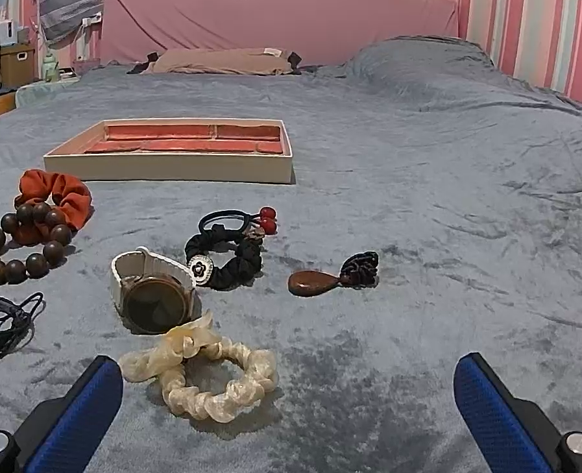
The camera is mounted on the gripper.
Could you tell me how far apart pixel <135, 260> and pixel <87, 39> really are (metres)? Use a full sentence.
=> The distance separating pixel <135, 260> and pixel <87, 39> is roughly 2.319 metres.
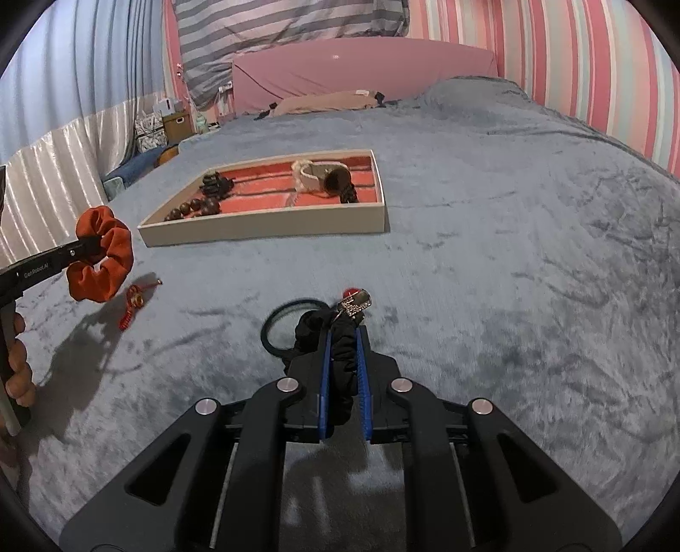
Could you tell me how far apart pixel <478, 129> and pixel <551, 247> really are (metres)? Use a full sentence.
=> The distance separating pixel <478, 129> and pixel <551, 247> is roughly 0.688 metres.
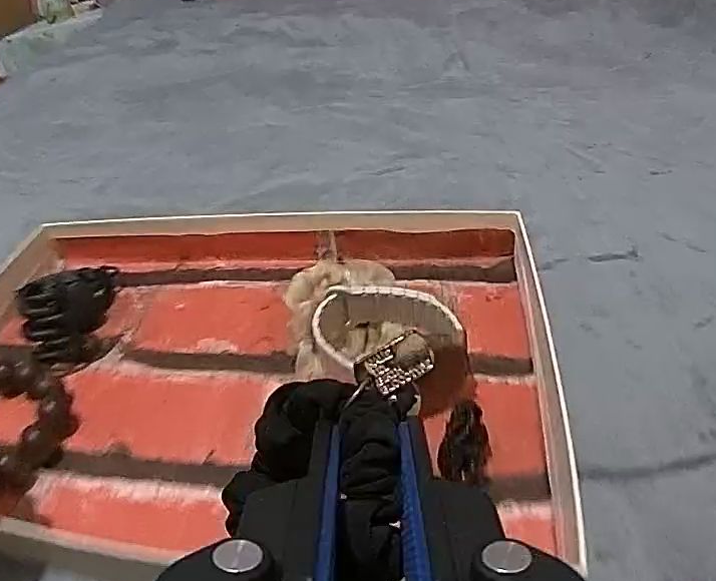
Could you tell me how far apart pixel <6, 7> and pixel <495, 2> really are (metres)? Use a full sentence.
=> The distance separating pixel <6, 7> and pixel <495, 2> is roughly 1.717 metres.
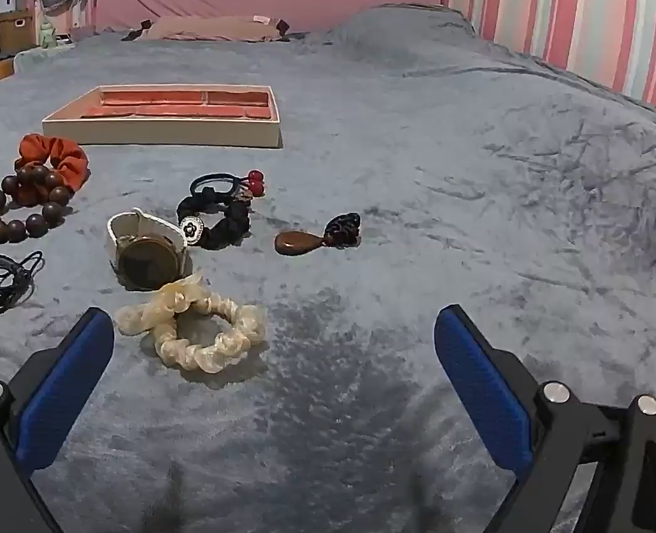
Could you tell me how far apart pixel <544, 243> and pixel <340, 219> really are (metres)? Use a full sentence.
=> The distance separating pixel <544, 243> and pixel <340, 219> is roughly 0.228 metres.
